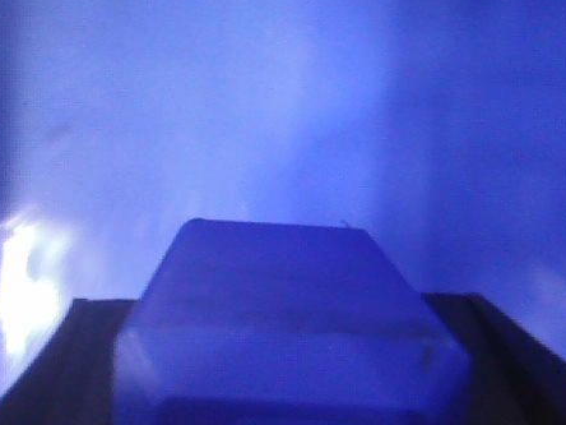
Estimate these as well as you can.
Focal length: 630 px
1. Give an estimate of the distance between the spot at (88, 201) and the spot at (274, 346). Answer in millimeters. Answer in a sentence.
The vector from the spot at (88, 201) to the spot at (274, 346) has a length of 151 millimeters.
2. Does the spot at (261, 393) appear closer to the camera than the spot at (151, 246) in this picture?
yes
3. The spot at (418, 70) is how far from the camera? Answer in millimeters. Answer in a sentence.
The camera is separated from the spot at (418, 70) by 215 millimeters.
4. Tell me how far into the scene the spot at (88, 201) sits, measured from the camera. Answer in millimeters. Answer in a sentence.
The range from the camera to the spot at (88, 201) is 210 millimeters.
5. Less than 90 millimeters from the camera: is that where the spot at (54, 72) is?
no
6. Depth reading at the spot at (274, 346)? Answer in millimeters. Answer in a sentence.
Relative to the camera, the spot at (274, 346) sits at a depth of 75 millimeters.
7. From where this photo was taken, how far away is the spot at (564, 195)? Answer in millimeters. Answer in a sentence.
The spot at (564, 195) has a depth from the camera of 218 millimeters.
